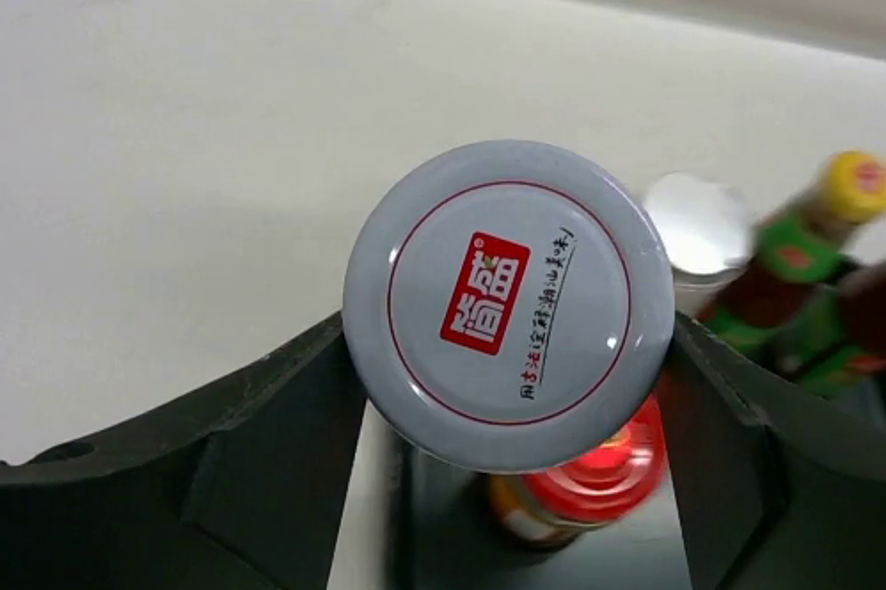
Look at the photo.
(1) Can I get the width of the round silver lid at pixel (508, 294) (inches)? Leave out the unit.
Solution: 2
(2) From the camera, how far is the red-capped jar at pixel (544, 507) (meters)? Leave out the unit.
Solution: 0.27
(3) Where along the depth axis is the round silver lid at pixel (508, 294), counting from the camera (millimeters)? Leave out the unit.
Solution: 125
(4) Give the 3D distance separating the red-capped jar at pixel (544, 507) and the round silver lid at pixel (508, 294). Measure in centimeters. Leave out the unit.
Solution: 17
